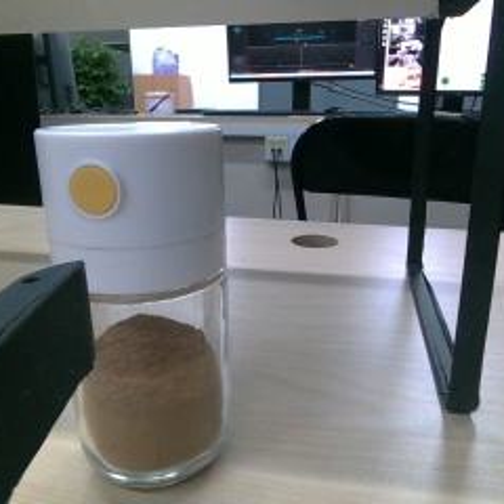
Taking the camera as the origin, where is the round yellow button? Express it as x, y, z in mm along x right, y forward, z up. (-47, 128, 17)
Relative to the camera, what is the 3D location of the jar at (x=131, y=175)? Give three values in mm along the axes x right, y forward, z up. (-36, 128, 21)
